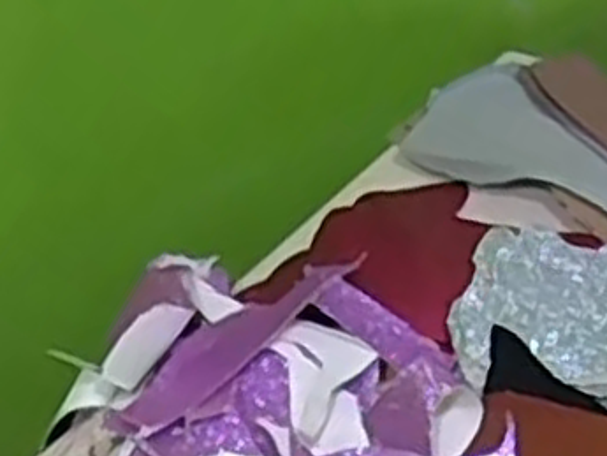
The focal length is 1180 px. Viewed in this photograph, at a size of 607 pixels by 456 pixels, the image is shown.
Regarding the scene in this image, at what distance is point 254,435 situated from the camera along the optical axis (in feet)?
2.353

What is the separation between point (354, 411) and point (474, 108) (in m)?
0.325

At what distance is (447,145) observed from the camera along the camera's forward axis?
0.950 meters

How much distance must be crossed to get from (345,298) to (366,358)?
0.133ft

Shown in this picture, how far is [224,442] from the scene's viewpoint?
70.8 cm

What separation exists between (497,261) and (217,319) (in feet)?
0.624

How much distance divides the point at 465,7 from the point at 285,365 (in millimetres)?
637

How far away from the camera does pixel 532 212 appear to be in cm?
90.4

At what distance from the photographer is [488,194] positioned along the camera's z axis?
0.928m

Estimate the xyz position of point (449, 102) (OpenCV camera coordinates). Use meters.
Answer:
(0.121, -0.104, 0.972)

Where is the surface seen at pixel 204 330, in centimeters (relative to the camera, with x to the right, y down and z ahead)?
(-6.4, 6.7, 80.2)

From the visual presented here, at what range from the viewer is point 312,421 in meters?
0.723

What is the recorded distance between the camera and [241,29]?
1.277 meters

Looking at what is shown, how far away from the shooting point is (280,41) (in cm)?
129.2

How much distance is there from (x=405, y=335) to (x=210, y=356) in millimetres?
126

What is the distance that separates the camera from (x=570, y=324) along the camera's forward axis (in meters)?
0.752

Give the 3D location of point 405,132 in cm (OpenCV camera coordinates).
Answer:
(8.8, -8.2, 101.3)
